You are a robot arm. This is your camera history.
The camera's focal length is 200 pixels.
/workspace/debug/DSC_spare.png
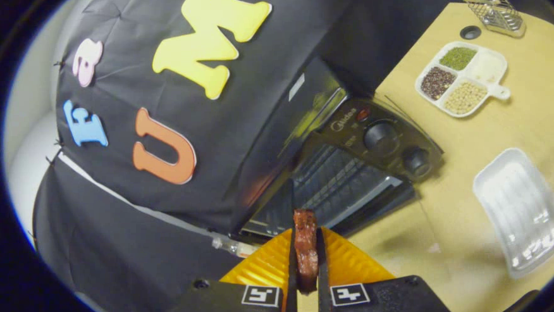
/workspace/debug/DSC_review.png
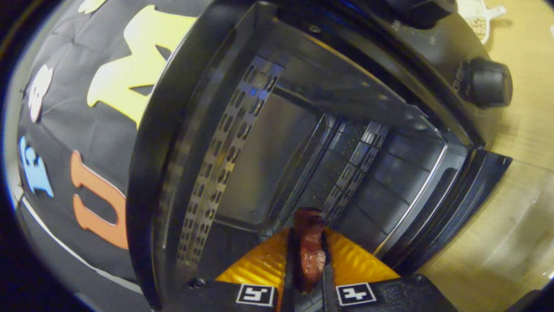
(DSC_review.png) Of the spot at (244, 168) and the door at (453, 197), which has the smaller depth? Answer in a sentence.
Looking at the spot at (244, 168) and the door at (453, 197), what sits nearer the lens is the door at (453, 197).

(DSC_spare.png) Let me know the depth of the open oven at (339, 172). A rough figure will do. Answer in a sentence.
The camera is separated from the open oven at (339, 172) by 38 centimetres.

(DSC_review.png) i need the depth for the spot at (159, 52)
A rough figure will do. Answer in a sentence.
The distance from the camera to the spot at (159, 52) is 39 centimetres.

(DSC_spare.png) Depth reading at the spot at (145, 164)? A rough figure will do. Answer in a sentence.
In camera coordinates, the spot at (145, 164) has a depth of 75 centimetres.

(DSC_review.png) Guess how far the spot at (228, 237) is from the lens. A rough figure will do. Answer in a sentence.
The depth of the spot at (228, 237) is 28 centimetres.

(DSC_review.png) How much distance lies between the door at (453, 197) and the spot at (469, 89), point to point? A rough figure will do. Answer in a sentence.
The door at (453, 197) and the spot at (469, 89) sit about 8 centimetres from each other.

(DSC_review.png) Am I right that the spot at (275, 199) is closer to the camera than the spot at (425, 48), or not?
no

